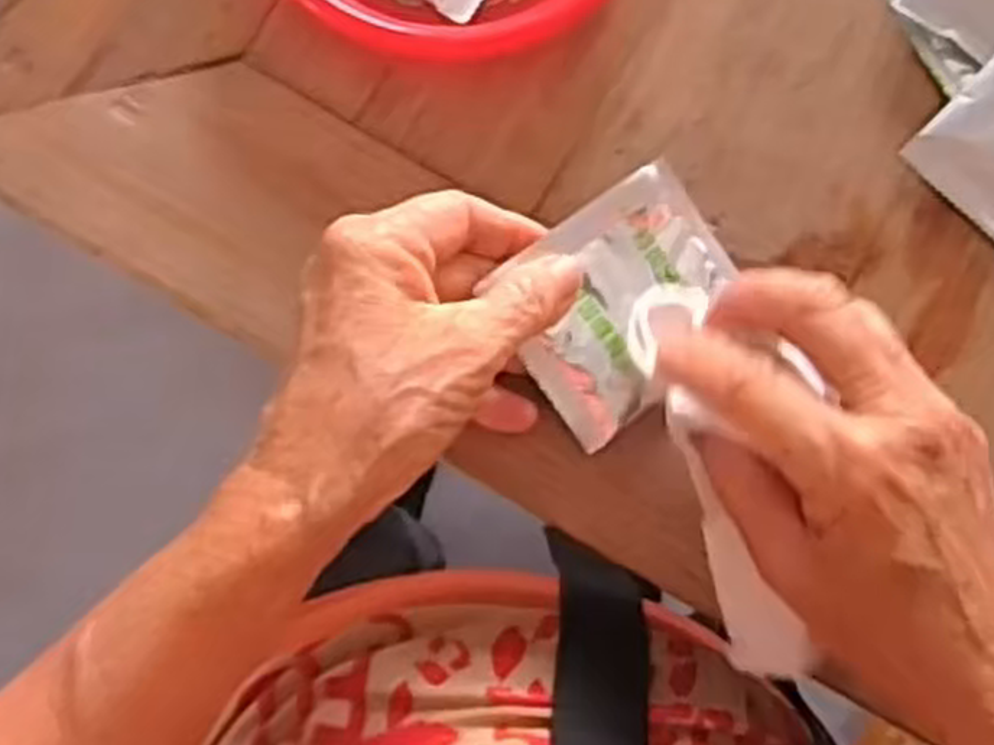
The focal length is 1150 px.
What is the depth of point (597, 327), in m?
0.370
